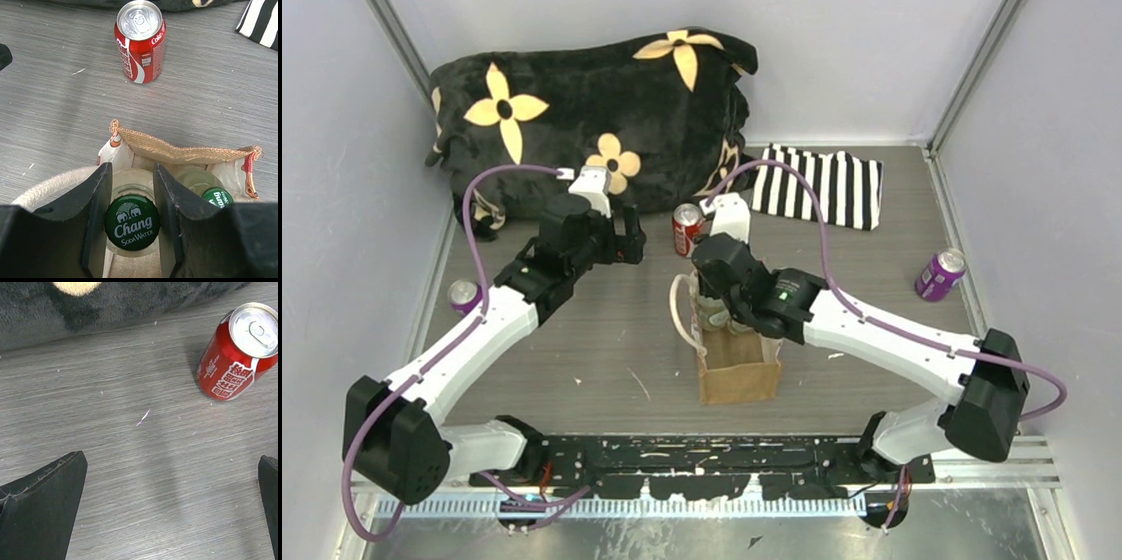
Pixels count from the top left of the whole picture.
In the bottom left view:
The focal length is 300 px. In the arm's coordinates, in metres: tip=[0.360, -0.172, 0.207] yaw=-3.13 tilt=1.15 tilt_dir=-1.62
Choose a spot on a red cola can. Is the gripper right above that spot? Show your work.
Red cola can: at (241, 351)
Spot straight below the gripper: (146, 486)
Error right in the image: about 0.070 m
Error up in the image: about 0.107 m
Image right, in the arm's axes = (cos(yaw), sin(yaw)) = (cos(-3.13), sin(-3.13)) = (-1.000, -0.012)
Image up, in the arm's axes = (-sin(yaw), cos(yaw)) = (0.012, -1.000)
Move = error right * image right + error up * image up = 0.070 * (-1.000, -0.012) + 0.107 * (0.012, -1.000) = (-0.069, -0.108) m
Target = tip + move = (0.360, -0.172) + (-0.069, -0.108) = (0.291, -0.280) m
Distance to move = sqrt((-0.069)^2 + (-0.108)^2) = 0.128 m
Lined up (within 0.02 m)? 0.128 >= 0.02, so no
